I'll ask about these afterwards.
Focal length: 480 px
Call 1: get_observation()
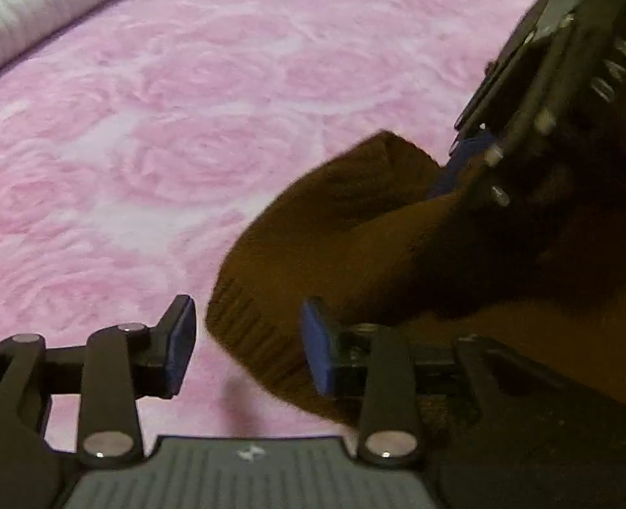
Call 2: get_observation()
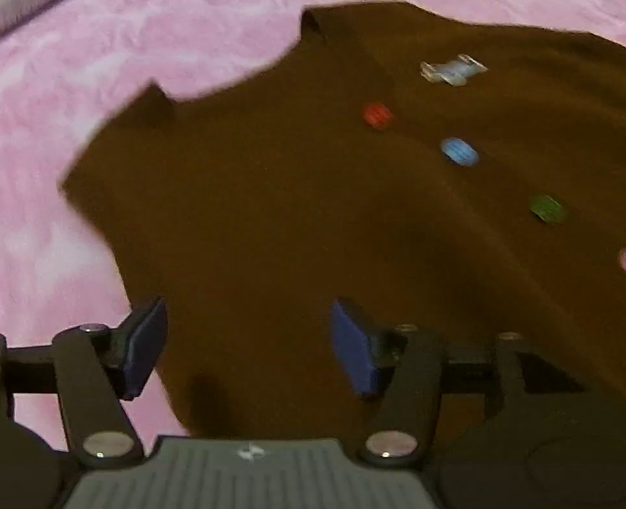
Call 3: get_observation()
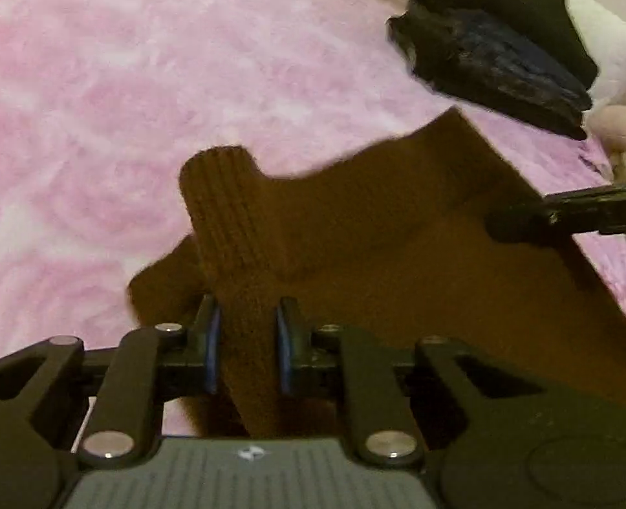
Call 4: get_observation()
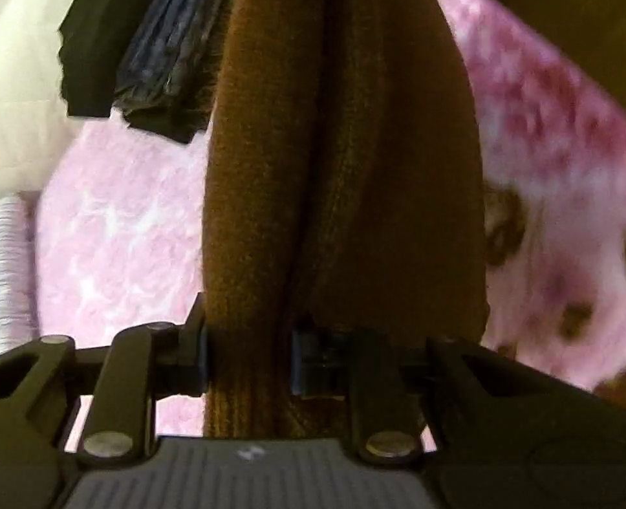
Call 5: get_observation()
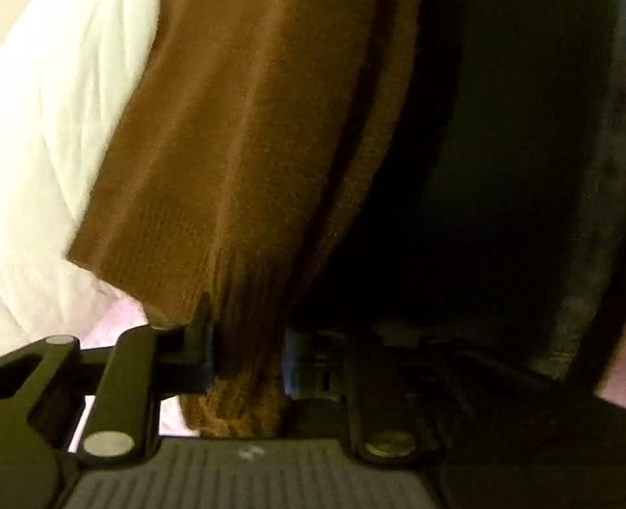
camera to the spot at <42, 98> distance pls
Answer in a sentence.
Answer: The distance between the lens and the spot at <42, 98> is 0.393 m.
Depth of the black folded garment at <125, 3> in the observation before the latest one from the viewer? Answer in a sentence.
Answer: The camera is separated from the black folded garment at <125, 3> in the observation before the latest one by 0.494 m.
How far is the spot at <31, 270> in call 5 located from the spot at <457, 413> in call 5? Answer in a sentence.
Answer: Taking depth into account, the spot at <31, 270> in call 5 and the spot at <457, 413> in call 5 are 0.565 m apart.
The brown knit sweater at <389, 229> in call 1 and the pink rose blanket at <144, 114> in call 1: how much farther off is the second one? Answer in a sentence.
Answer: Subtracting the depth of the brown knit sweater at <389, 229> in call 1 from that of the pink rose blanket at <144, 114> in call 1 gives 0.180 m.
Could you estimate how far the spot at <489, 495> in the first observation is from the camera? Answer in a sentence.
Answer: The spot at <489, 495> in the first observation has a depth from the camera of 0.055 m.
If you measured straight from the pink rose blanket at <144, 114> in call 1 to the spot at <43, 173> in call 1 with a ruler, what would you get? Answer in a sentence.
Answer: The segment joining the pink rose blanket at <144, 114> in call 1 and the spot at <43, 173> in call 1 has a length of 0.095 m.
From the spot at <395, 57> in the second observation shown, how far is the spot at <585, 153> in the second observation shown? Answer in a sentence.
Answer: The estimated distance from the spot at <585, 153> in the second observation shown to the spot at <395, 57> in the second observation shown is 0.184 m.
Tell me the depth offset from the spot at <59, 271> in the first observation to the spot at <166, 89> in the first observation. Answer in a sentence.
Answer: How much farther the spot at <166, 89> in the first observation is than the spot at <59, 271> in the first observation from the camera: 0.145 m.
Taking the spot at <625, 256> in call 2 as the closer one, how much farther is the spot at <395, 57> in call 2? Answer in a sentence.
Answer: The range offset of the spot at <395, 57> in call 2 beyond the spot at <625, 256> in call 2 is 0.162 m.
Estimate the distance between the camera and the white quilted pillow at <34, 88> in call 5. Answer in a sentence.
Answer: Measured from the camera, the white quilted pillow at <34, 88> in call 5 is 0.389 m away.
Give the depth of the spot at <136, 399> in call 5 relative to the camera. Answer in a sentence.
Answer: The spot at <136, 399> in call 5 is at a depth of 0.074 m.
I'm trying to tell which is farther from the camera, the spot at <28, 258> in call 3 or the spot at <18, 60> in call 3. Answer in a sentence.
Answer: Between the spot at <28, 258> in call 3 and the spot at <18, 60> in call 3, the greater distance from the camera belongs to the spot at <18, 60> in call 3.
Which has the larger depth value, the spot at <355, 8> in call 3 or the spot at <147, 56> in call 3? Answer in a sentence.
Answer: Of the pair the spot at <355, 8> in call 3 and the spot at <147, 56> in call 3, the one farther out is the spot at <355, 8> in call 3.
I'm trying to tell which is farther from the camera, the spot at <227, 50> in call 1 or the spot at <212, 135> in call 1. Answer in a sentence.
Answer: Of the spot at <227, 50> in call 1 and the spot at <212, 135> in call 1, the one farther from the camera is the spot at <227, 50> in call 1.
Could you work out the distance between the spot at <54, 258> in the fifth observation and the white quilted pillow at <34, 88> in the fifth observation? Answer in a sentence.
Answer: Taking depth into account, the spot at <54, 258> in the fifth observation and the white quilted pillow at <34, 88> in the fifth observation are 0.206 m apart.
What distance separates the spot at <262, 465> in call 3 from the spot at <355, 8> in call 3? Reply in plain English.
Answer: Straight-line distance, the spot at <262, 465> in call 3 to the spot at <355, 8> in call 3: 0.688 m.
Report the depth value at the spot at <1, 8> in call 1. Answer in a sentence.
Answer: In camera coordinates, the spot at <1, 8> in call 1 has a depth of 0.468 m.
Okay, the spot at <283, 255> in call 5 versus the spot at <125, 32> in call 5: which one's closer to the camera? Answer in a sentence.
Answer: For the spot at <283, 255> in call 5 versus the spot at <125, 32> in call 5, closer to the camera is the spot at <283, 255> in call 5.
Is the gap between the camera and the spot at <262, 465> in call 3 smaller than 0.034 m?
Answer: No.
